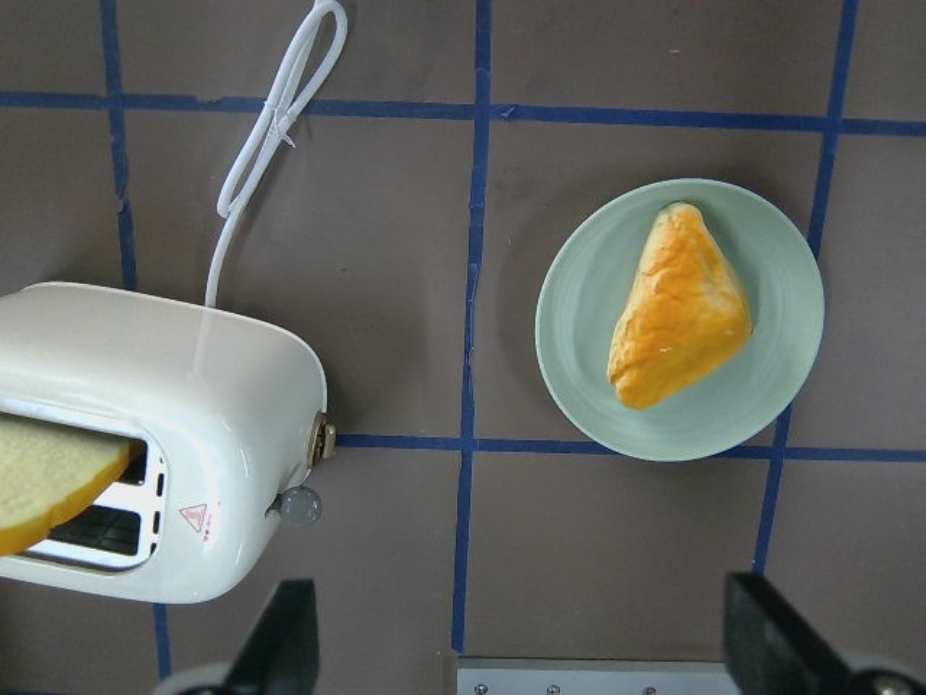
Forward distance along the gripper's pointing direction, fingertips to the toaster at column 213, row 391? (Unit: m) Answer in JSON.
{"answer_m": 0.200}
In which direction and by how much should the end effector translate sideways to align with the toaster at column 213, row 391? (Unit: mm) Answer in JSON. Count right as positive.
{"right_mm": -148}
